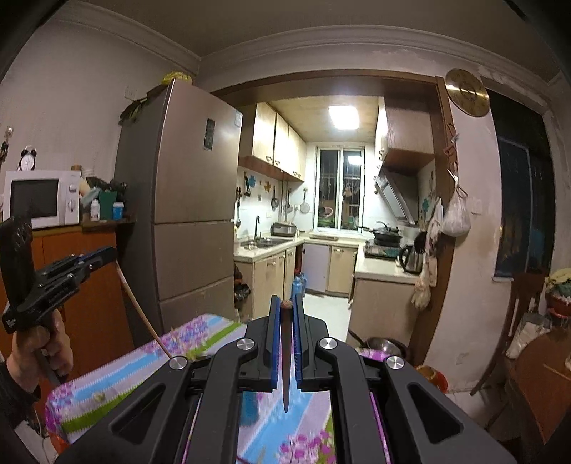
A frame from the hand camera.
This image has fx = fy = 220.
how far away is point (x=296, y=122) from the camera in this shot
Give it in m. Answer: 2.53 metres
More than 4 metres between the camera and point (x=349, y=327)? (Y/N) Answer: N
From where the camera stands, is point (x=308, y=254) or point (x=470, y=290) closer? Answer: point (x=470, y=290)
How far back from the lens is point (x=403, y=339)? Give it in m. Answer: 1.39 metres
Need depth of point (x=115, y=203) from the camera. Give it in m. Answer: 0.79 metres
